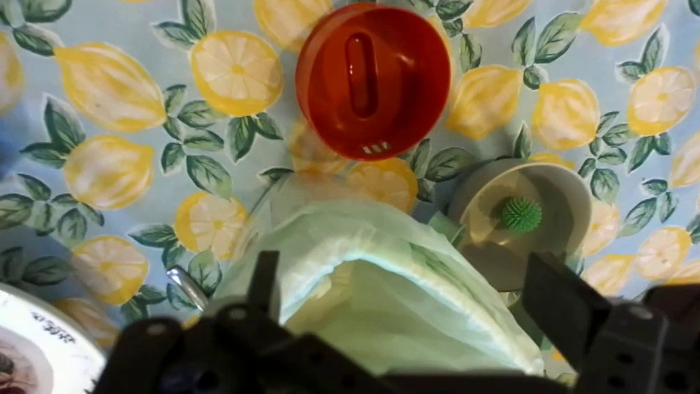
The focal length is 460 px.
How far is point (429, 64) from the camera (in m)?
0.394
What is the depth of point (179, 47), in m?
0.389
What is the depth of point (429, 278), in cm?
26.3
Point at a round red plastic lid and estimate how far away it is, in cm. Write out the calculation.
Pixel: (374, 84)
Endpoints: (296, 67), (447, 98)
Size in pixels = sqrt((447 - 296)**2 + (98 - 67)**2) = 154 px
True size ~ 12.9 cm
Distance from the camera = focal length * true size / size in pixels = 460 * 12.9 / 154 = 38.5 cm
